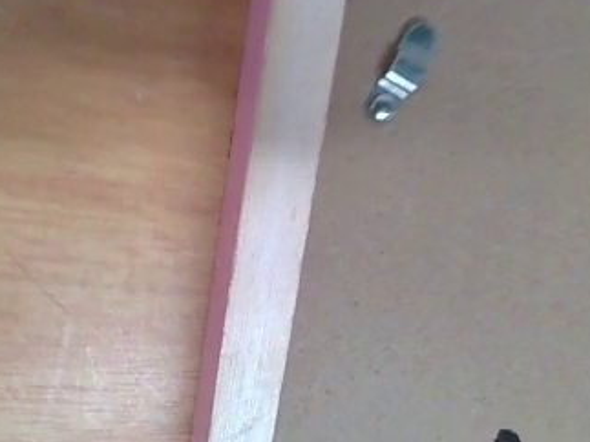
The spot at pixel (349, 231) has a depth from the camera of 17.4 centimetres.
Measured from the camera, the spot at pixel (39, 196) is 15.3 centimetres away.
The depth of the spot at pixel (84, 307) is 16.2 centimetres.
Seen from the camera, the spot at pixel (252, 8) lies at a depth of 15.2 centimetres.
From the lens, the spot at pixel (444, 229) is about 18.1 centimetres away.
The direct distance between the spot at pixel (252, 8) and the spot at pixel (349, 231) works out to 5.7 centimetres.
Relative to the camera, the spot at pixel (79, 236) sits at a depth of 15.8 centimetres.
